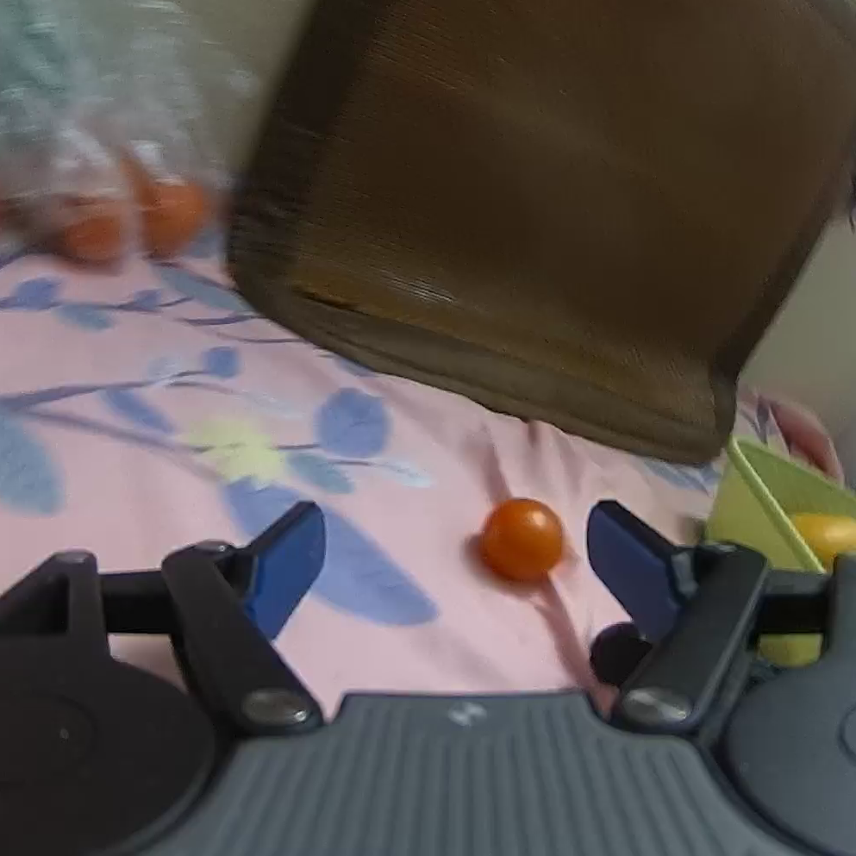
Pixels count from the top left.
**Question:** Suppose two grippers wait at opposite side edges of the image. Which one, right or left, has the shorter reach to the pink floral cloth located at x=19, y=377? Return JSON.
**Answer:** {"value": "left"}

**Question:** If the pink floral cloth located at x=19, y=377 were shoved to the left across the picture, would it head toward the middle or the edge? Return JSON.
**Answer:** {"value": "the edge"}

